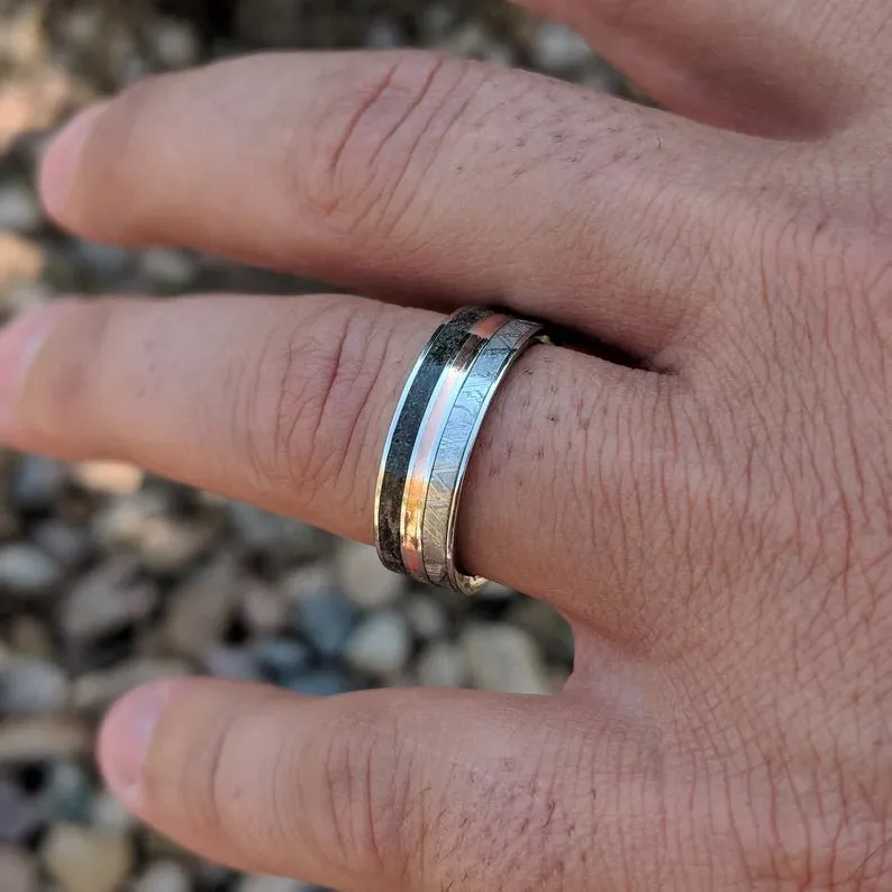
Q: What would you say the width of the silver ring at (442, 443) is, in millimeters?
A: 7 mm.
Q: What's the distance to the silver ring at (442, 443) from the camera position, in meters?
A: 0.122 m.
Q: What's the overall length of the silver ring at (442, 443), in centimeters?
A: 2.2 cm.
